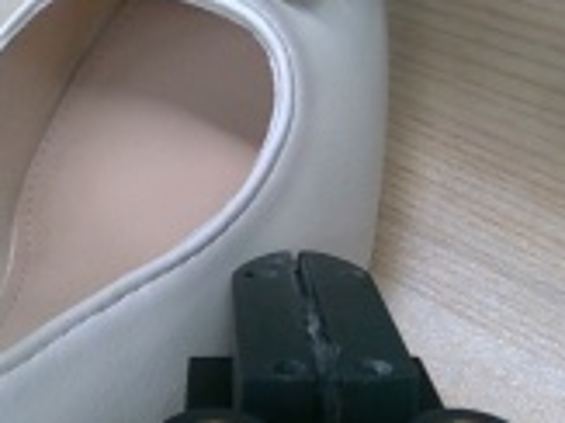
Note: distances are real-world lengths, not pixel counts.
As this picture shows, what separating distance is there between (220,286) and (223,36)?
74 mm

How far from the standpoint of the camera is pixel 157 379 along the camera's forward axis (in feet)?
0.306

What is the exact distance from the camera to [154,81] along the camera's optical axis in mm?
160

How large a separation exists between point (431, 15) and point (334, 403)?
10.8cm

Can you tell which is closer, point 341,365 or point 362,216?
point 341,365

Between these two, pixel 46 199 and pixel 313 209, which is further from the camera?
pixel 46 199

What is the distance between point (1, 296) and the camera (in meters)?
0.143

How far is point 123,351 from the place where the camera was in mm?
92

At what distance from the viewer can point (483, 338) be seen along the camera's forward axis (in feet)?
0.423

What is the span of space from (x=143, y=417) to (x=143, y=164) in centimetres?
6.8

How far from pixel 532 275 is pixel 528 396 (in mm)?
21

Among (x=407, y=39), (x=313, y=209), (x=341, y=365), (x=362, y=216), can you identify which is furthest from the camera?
(x=407, y=39)

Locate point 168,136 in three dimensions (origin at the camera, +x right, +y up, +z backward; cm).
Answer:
(-2.3, 1.5, -15.1)

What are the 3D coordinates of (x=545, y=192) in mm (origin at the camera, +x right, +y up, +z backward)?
(46, 3, -137)

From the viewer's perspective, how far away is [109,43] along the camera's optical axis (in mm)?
166

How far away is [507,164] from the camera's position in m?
0.142

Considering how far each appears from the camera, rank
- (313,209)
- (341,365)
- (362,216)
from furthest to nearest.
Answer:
(362,216) > (313,209) > (341,365)

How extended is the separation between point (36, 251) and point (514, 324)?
0.297 ft

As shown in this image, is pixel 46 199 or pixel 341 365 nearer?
pixel 341 365

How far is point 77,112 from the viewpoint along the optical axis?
16.2 centimetres

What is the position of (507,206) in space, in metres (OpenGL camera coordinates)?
(0.040, 0.001, -0.138)

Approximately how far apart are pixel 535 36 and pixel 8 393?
0.389 ft

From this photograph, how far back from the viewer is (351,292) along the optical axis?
9.4 cm
